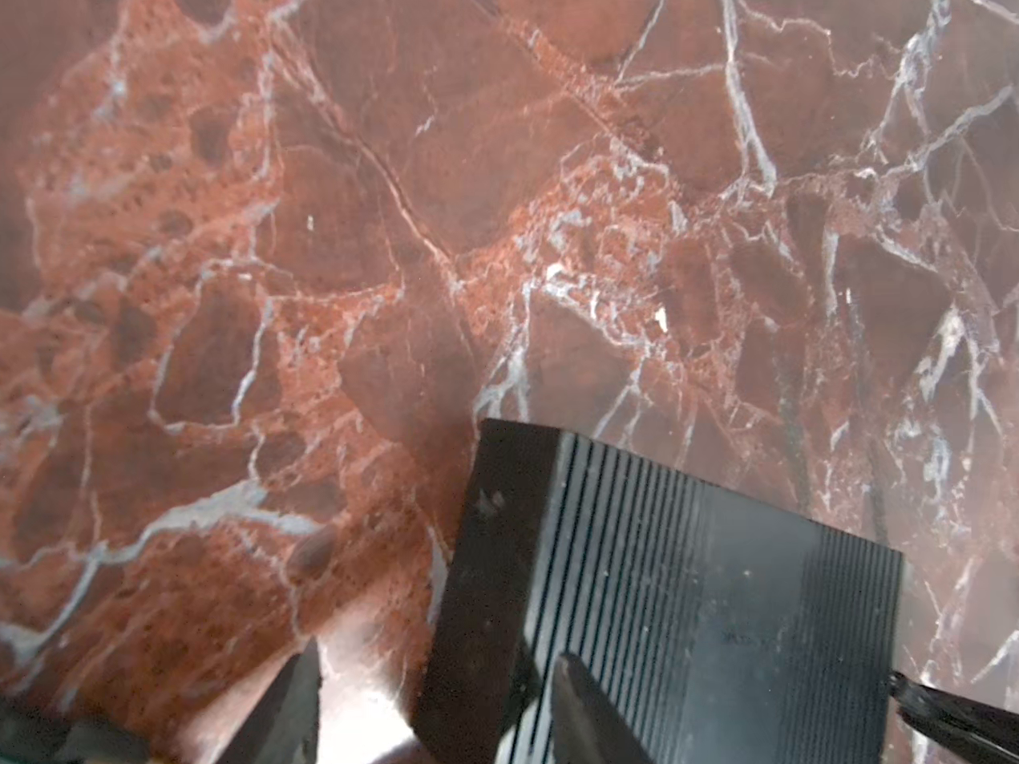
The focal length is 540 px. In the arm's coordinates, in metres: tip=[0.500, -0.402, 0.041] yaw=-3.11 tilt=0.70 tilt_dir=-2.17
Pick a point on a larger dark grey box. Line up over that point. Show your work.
Larger dark grey box: at (724, 610)
Spot straight below the gripper: (380, 642)
Error right in the image ≈ 0.075 m
Error up in the image ≈ 0.002 m
Image right, in the arm's axes = (cos(yaw), sin(yaw)) = (cos(-3.11), sin(-3.11)) = (-1.000, -0.032)
Image up, in the arm's axes = (-sin(yaw), cos(yaw)) = (0.032, -1.000)
Move = error right × image right + error up × image up = 0.075 × (-1.000, -0.032) + 0.002 × (0.032, -1.000) = (-0.075, -0.004) m
Target = tip + move = (0.500, -0.402) + (-0.075, -0.004) = (0.425, -0.406) m
Distance to move = √((-0.075)² + (-0.004)²) = 0.075 m
Lined up before moving (within 0.02 m)? 0.075 ≥ 0.02, so no
